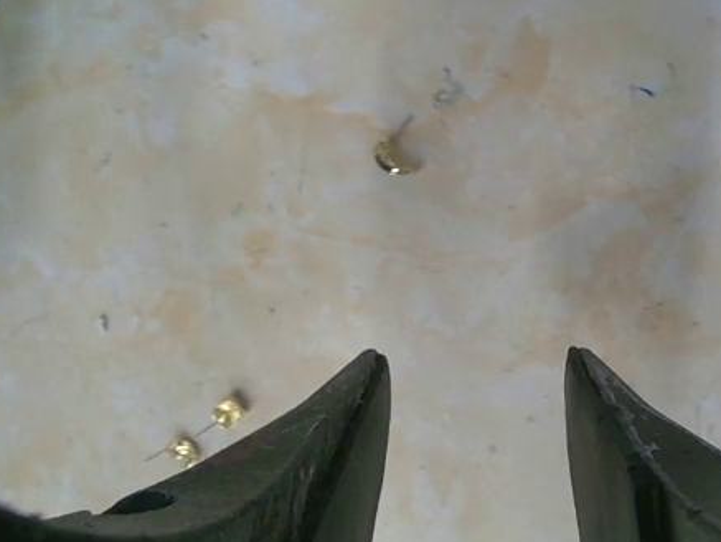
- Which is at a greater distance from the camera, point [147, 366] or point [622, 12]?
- point [147, 366]
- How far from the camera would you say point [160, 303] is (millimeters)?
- about 285 mm
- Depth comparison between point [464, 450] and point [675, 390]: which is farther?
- point [464, 450]
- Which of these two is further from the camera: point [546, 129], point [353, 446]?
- point [546, 129]
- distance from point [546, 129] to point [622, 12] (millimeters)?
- about 37 mm
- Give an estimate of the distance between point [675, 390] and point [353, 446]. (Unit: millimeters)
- about 125 mm
